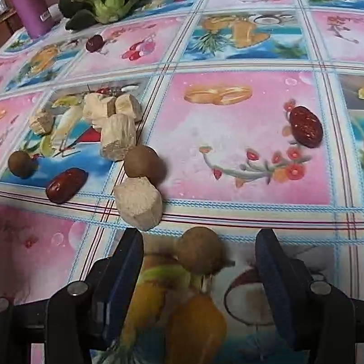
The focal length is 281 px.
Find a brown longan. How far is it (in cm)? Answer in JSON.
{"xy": [200, 250], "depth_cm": 12.6}
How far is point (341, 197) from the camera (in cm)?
14.3
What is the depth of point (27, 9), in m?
0.419
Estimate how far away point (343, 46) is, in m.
0.237
